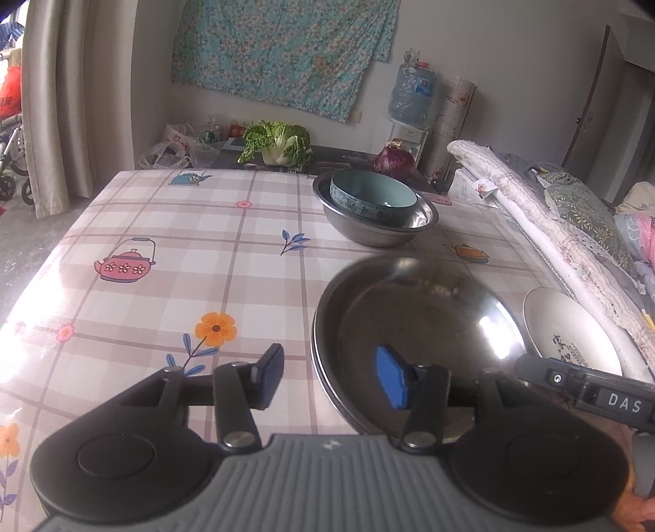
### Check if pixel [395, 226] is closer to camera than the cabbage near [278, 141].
yes

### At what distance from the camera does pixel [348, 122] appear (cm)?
192 cm

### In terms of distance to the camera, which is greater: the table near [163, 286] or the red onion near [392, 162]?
the red onion

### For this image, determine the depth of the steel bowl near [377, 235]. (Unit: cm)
35 cm

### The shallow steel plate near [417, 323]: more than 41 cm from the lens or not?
no

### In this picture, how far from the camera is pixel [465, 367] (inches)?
10 in

